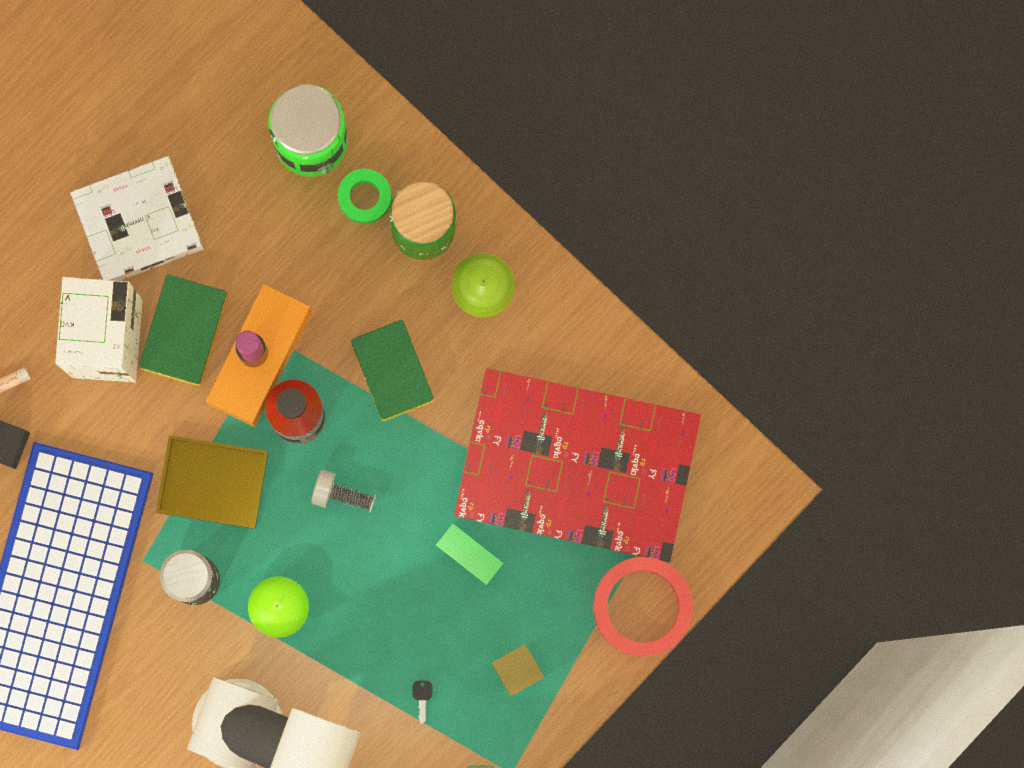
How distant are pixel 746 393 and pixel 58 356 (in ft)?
4.300

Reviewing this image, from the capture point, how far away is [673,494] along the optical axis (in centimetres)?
350.2

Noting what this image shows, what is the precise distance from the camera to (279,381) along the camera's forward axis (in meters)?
3.523

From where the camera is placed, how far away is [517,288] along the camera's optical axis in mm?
3540

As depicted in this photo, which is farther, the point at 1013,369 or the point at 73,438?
the point at 1013,369

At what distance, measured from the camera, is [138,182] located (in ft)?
11.516

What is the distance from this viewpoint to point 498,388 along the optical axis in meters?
3.509

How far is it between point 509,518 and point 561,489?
6.3cm

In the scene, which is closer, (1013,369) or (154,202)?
(154,202)

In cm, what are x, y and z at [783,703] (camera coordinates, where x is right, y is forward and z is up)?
(35.9, 438.5, -42.3)

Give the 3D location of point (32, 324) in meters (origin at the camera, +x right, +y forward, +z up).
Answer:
(-0.510, 3.525, 0.063)

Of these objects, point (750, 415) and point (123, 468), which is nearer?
point (123, 468)

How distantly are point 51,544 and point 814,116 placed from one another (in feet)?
4.656

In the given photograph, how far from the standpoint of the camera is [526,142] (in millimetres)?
4448

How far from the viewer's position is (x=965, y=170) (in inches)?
175.47

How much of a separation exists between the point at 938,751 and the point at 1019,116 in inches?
61.10

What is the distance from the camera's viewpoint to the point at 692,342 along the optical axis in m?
4.427

